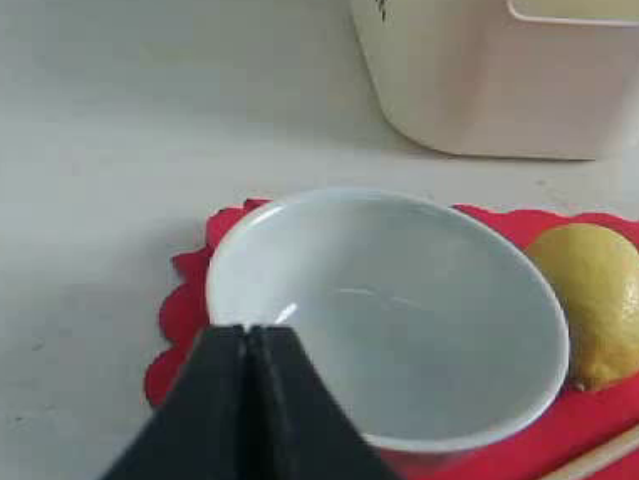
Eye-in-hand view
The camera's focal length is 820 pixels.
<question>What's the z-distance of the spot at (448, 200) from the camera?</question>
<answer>The camera is 17.1 in from the spot at (448, 200).</answer>
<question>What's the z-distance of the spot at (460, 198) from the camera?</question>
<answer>The camera is 17.2 in from the spot at (460, 198).</answer>
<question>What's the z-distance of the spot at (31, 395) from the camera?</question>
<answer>The camera is 12.2 in from the spot at (31, 395).</answer>
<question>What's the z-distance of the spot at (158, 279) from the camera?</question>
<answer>The camera is 14.3 in from the spot at (158, 279).</answer>
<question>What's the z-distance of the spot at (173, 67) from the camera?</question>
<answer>The camera is 20.0 in from the spot at (173, 67).</answer>
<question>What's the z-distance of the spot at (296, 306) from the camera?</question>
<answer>The camera is 14.0 in from the spot at (296, 306).</answer>
